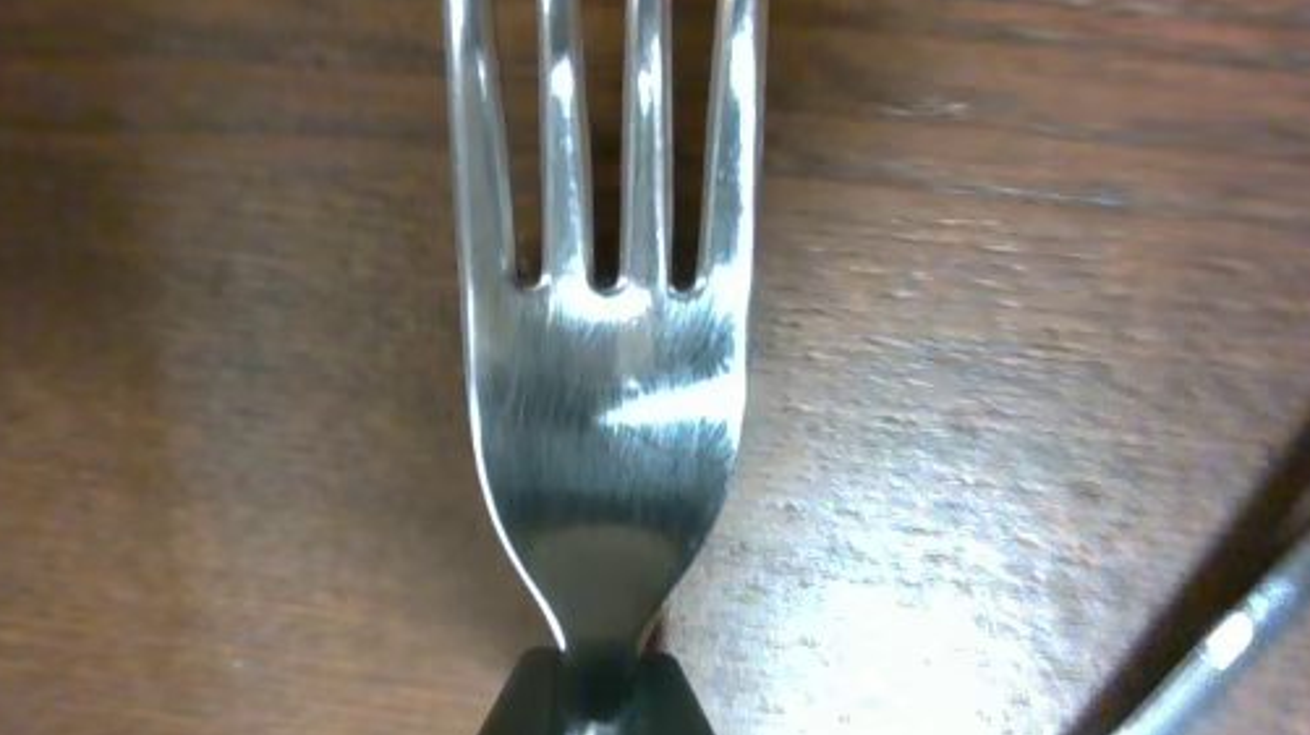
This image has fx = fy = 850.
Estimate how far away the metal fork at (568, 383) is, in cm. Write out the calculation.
Physical span: about 2.6 cm
Edges: (469, 383), (743, 383)
Apparent span = 743 - 469 = 274 px
Depth = focal length * physical span / apparent span = 850 * 2.6 / 274 = 8.1 cm
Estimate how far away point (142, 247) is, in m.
0.083
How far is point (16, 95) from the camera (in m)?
0.078
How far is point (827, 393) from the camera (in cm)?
8.4
